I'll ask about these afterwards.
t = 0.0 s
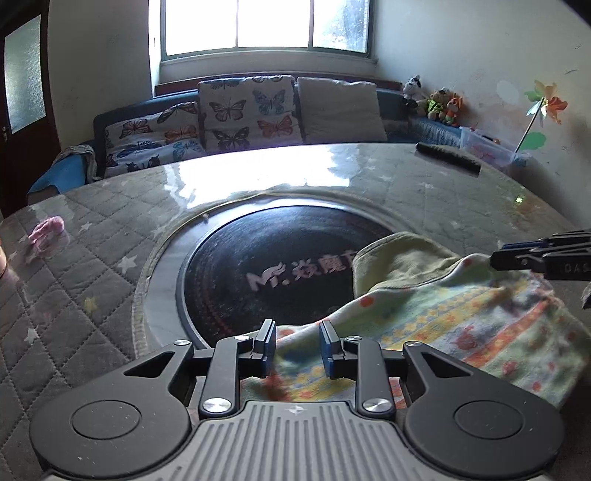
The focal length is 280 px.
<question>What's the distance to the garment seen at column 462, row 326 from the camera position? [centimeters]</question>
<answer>About 16.5cm</answer>
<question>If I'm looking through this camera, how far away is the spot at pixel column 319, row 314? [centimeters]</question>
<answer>About 21.2cm</answer>
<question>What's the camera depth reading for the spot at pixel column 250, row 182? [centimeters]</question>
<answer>About 38.3cm</answer>
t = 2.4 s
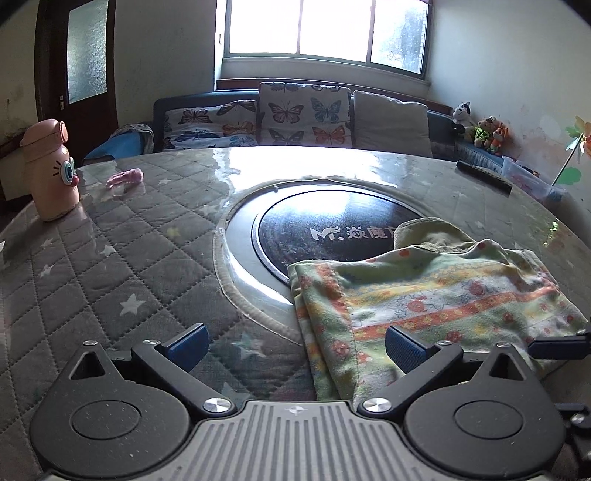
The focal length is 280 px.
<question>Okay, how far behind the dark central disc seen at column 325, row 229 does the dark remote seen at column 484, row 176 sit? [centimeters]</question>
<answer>About 24.5cm</answer>
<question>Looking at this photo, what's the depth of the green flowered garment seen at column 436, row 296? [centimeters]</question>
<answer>About 20.1cm</answer>
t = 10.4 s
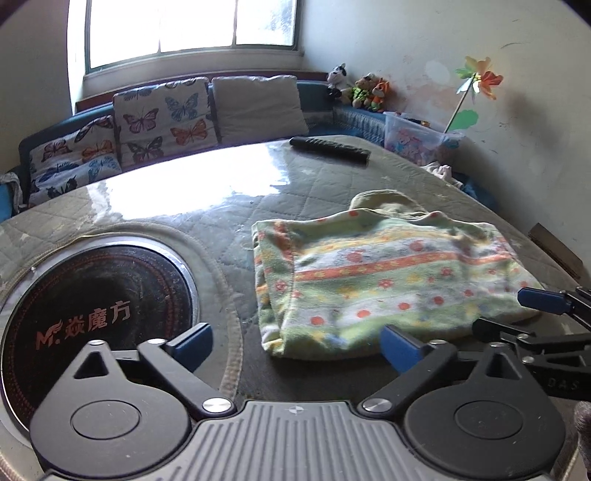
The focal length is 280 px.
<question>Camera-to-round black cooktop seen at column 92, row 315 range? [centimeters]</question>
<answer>About 19.7cm</answer>
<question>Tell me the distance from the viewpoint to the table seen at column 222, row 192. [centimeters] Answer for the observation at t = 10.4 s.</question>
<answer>About 36.5cm</answer>
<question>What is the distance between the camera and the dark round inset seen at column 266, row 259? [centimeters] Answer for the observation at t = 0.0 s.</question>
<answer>About 26.0cm</answer>
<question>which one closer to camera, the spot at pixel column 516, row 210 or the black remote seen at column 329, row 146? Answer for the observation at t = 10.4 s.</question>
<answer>The black remote seen at column 329, row 146</answer>
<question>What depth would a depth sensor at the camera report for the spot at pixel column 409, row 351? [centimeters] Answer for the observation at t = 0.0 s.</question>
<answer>About 9.1cm</answer>
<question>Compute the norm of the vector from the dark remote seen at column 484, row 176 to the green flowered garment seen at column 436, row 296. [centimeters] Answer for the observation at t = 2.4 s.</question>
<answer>About 56.2cm</answer>
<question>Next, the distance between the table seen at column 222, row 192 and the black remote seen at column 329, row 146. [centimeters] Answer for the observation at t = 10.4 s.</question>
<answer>About 25.8cm</answer>
